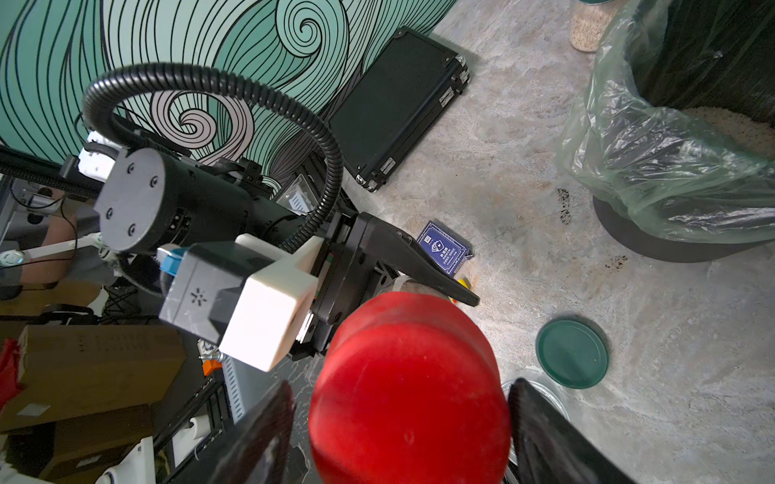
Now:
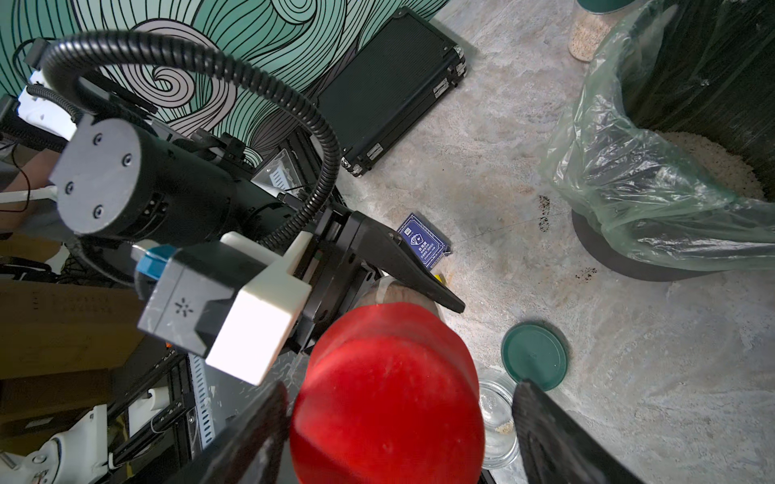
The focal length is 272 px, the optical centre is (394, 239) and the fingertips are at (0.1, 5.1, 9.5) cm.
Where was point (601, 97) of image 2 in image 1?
[612, 81]
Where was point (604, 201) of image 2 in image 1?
[627, 184]
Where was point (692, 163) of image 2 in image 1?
[717, 134]
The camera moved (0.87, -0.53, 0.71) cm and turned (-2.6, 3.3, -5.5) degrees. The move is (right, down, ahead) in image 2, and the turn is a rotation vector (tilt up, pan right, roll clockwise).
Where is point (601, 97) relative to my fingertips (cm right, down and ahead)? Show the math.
Match in image 1: (612, 81)
Lens distortion: small
Corrected for the turn = (612, 81) rotated by (2.6, -3.3, 5.5) degrees = (607, 92)
Disparity in x = 607 - 601 = 6 px, too small to triangulate
Estimated depth ≈ 19.2 cm
Right of the camera ≈ 14.6 cm
Down from the camera ≈ -9.4 cm
From the fingertips = (right, down, depth) - fingertips = (14.6, -9.4, 19.2) - (0.1, 5.1, 9.5) = (14.5, -14.5, 9.7) cm
Between the fingers? no
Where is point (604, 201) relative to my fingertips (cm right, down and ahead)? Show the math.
Match in image 1: (627, 184)
Lens distortion: small
Corrected for the turn = (627, 184) rotated by (2.6, -3.3, 5.5) degrees = (607, 195)
Disparity in y = 195 - 201 = -6 px, too small to triangulate
Estimated depth ≈ 20.4 cm
Right of the camera ≈ 15.7 cm
Down from the camera ≈ -2.6 cm
From the fingertips = (right, down, depth) - fingertips = (15.7, -2.6, 20.4) - (0.1, 5.1, 9.5) = (15.6, -7.7, 10.9) cm
Between the fingers? no
